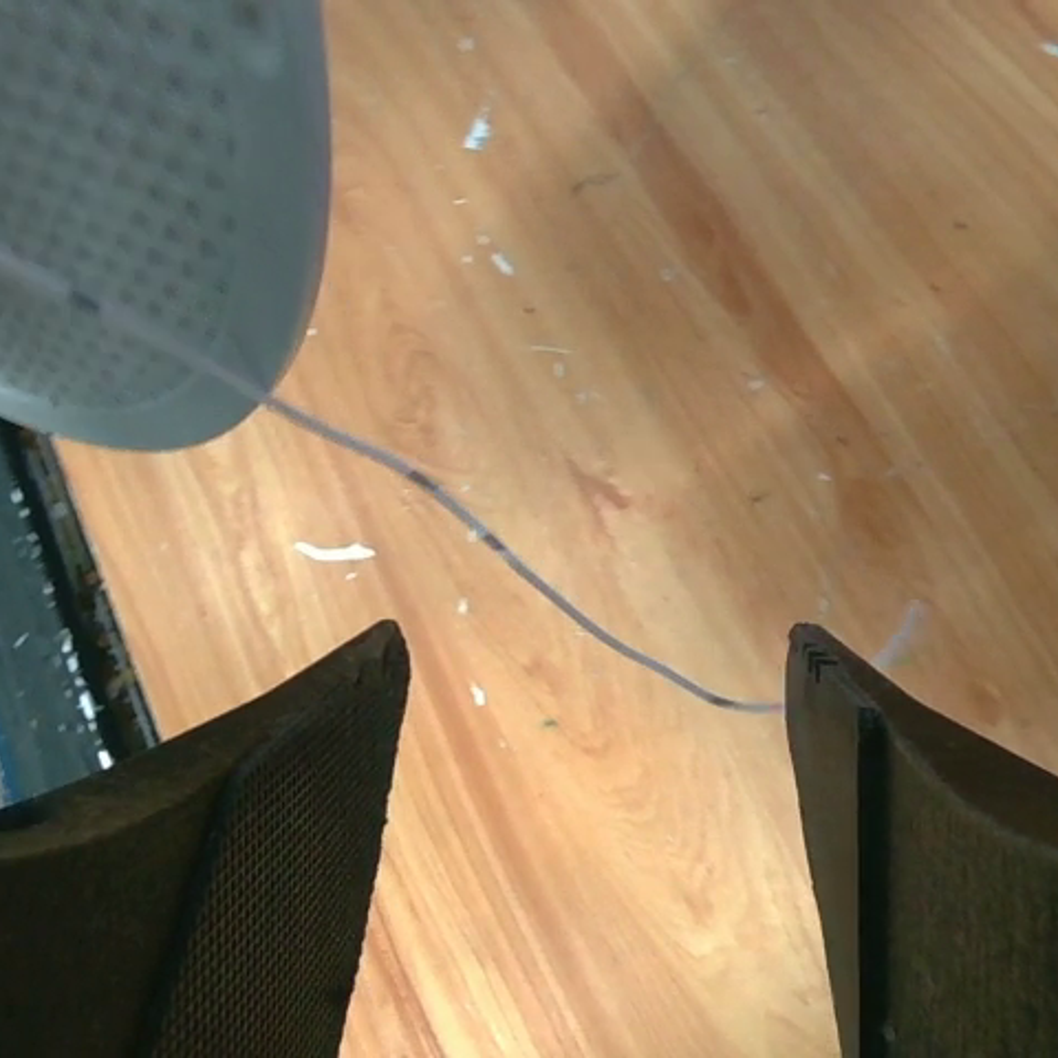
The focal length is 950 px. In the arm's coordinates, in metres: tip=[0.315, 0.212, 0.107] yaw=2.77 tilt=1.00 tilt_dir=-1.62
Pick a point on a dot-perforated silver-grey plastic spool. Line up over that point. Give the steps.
Dot-perforated silver-grey plastic spool: pixel (104, 126)
Going straight down, the gripper lands at: (787, 621)
Gap right in the picture ≈ -0.023 m
Gap up in the picture ≈ 0.059 m
Picture right, in the arm's axes = (cos(yaw), sin(yaw)) = (cos(2.77), sin(2.77)) = (-0.932, 0.363)
Picture up, in the arm's axes = (-sin(yaw), cos(yaw)) = (-0.363, -0.932)
Move = gap right × picture right + gap up × picture up = -0.023 × (-0.932, 0.363) + 0.059 × (-0.363, -0.932) = (0.000, -0.063) m
New position = tip + move = (0.315, 0.212) + (0.000, -0.063) = (0.315, 0.149) m
Distance to move = √(0.000² + (-0.063)²) = 0.063 m
Lined up before the move (within 0.02 m)? 0.063 ≥ 0.02, so no
